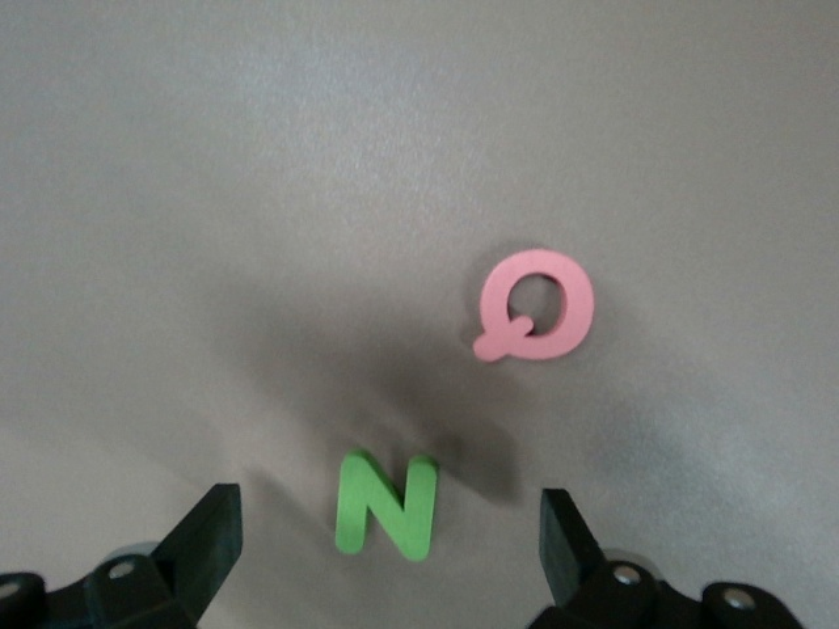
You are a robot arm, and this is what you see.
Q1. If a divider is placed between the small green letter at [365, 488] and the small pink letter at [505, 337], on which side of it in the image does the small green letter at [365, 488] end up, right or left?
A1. left

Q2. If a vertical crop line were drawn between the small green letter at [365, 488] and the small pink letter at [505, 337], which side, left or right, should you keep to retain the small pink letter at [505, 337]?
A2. right

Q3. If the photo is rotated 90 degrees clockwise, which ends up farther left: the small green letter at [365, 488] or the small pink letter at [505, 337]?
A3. the small green letter

